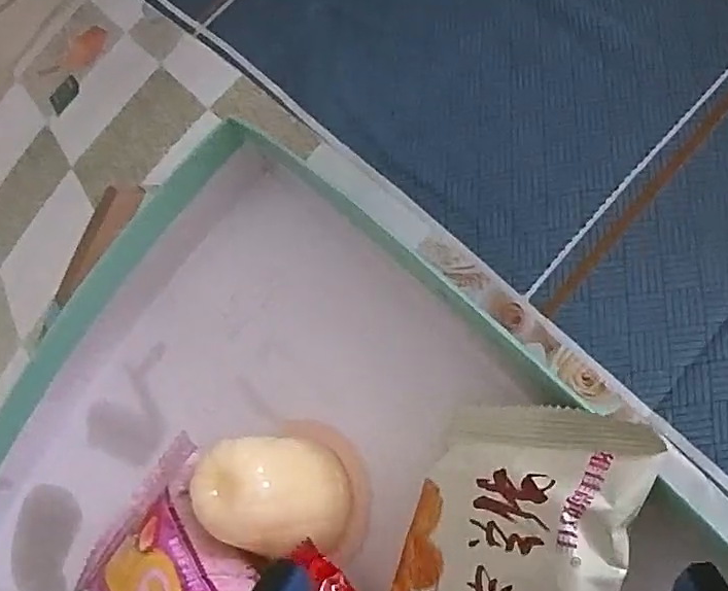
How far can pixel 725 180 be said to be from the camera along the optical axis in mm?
164

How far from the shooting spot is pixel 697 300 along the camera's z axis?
155 mm

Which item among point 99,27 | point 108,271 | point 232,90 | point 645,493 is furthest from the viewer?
point 99,27

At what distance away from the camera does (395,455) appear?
172mm

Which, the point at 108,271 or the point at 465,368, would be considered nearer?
the point at 465,368

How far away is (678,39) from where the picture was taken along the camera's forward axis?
0.615 ft

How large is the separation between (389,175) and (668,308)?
99mm

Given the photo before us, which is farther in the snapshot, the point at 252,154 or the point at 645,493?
the point at 252,154

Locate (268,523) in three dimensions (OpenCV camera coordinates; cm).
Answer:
(-2.5, 5.5, 14.8)

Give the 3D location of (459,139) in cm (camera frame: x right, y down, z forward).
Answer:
(3.0, -5.2, 20.4)

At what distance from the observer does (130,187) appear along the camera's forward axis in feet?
0.861

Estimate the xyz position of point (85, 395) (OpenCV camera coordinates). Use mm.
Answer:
(-111, 35, 232)

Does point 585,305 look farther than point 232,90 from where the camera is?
No

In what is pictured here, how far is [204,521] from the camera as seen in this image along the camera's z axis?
5.89 inches

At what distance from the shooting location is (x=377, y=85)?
0.745 feet

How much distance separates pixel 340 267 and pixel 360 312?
0.018 m

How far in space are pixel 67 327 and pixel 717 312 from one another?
0.702ft

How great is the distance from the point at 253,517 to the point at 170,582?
3.0 centimetres

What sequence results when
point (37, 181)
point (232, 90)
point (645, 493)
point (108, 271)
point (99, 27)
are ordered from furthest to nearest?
point (99, 27) > point (37, 181) > point (232, 90) > point (108, 271) > point (645, 493)

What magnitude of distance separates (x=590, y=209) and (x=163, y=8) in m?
0.265

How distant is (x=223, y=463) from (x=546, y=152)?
0.131 meters

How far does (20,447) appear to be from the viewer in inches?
8.86

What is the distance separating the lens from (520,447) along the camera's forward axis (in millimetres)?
133
